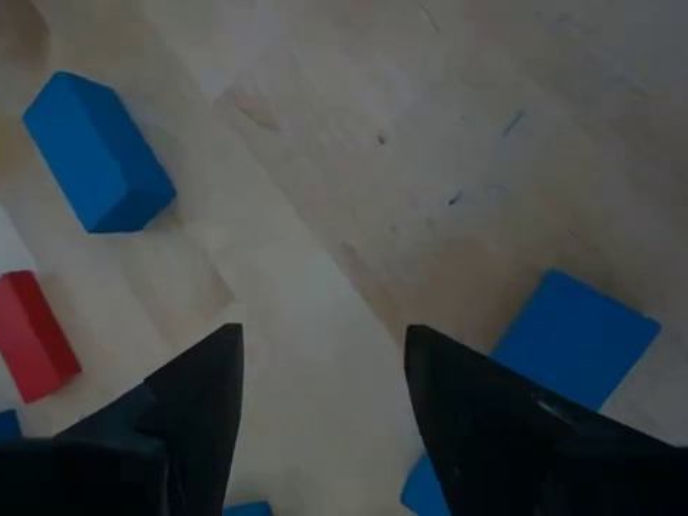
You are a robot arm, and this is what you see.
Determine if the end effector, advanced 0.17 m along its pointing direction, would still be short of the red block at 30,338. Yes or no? No.
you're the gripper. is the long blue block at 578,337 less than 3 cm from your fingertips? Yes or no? No.
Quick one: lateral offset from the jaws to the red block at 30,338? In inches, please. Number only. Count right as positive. -5.2
